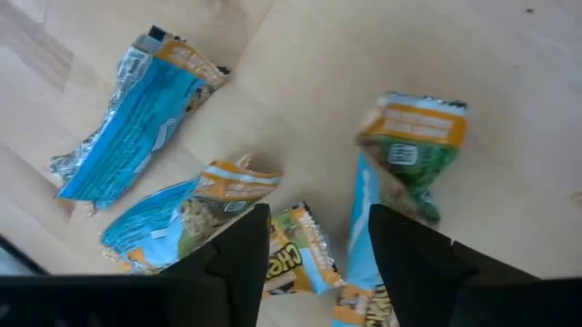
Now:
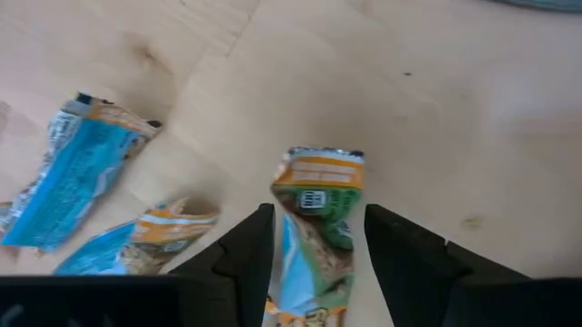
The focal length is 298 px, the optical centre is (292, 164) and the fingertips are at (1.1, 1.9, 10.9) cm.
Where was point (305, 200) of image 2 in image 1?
[393, 155]
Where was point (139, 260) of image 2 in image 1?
[199, 217]
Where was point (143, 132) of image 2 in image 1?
[209, 80]
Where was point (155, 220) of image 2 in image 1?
[220, 173]
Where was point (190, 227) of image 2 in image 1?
[253, 186]
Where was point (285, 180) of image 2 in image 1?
[376, 129]
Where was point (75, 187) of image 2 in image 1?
[137, 136]
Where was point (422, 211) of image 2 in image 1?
[523, 179]
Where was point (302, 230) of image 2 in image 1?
[392, 185]
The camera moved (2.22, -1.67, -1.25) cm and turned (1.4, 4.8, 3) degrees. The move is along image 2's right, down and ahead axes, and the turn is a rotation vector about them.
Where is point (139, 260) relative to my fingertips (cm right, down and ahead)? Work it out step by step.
In image 1: (199, 217)
Lens distortion: small
Without the rotation = (199, 217) rotated by (-1.4, -4.8, -3) degrees = (174, 232)
Disparity in x = 174 − 139 = 35 px
Pixels from centre = 174 − 292 = -118 px
Depth = (focal length × move right − pixels from centre × move ahead) ÷ disparity = (298 × 2.22 − (-118) × (-1.25)) ÷ 35 = (661.56 − 147.5) ÷ 35 = 514.06 ÷ 35 = 14.7 cm
Right of the camera = (x − centre x) × depth ÷ focal length = (139 − 292) × 14.7 ÷ 298 = -7.5 cm
Down from the camera = (y − centre y) × depth ÷ focal length = (260 − 164) × 14.7 ÷ 298 = 4.7 cm
Offset = (right, down, depth) − fingertips = (-7.5, 4.7, 14.7) − (1.1, 1.9, 10.9) = (-8.6, 2.8, 3.8) cm
Is that point where the fingertips would close? no
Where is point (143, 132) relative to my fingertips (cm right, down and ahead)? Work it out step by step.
In image 1: (209, 80)
Lens distortion: small
Without the rotation = (209, 80) rotated by (-1.4, -4.8, -3) degrees = (178, 91)
Disparity in y = 91 − 132 = -41 px
Pixels from centre = 91 − 164 = -73 px
Depth = (focal length × move down − pixels from centre × move ahead) ÷ disparity = (298 × (-1.67) − (-73) × (-1.25)) ÷ (-41) = (-497.66 − 91.25) ÷ (-41) = -588.91 ÷ (-41) = 14.4 cm
Right of the camera = (x − centre x) × depth ÷ focal length = (143 − 292) × 14.4 ÷ 298 = -7.2 cm
Down from the camera = (y − centre y) × depth ÷ focal length = (132 − 164) × 14.4 ÷ 298 = -1.5 cm
Offset = (right, down, depth) − fingertips = (-7.2, -1.5, 14.4) − (1.1, 1.9, 10.9) = (-8.3, -3.4, 3.5) cm
Is that point where the fingertips would close? no
